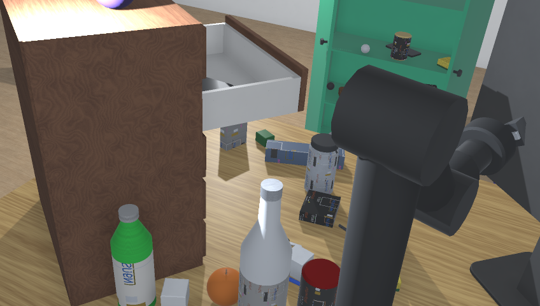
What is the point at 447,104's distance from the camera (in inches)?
16.19

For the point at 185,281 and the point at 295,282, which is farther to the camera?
the point at 295,282

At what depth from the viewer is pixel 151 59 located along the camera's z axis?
0.72 metres

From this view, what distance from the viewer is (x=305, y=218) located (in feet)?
3.62

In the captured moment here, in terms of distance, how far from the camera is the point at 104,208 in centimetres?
80.6

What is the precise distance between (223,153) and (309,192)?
0.909 feet

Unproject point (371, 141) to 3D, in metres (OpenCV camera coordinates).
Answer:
(0.086, -0.009, 0.438)

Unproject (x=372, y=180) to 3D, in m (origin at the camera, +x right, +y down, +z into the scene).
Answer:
(0.093, 0.025, 0.468)

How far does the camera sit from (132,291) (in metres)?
0.84

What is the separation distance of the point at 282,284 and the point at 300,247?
0.741ft

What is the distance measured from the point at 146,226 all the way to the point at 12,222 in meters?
0.36

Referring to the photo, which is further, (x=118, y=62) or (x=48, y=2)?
(x=48, y=2)

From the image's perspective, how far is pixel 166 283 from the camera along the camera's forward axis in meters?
0.88

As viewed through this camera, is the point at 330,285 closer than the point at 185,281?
Yes

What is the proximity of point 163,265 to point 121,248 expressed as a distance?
152mm

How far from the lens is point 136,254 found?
2.618ft

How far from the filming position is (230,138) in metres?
1.32
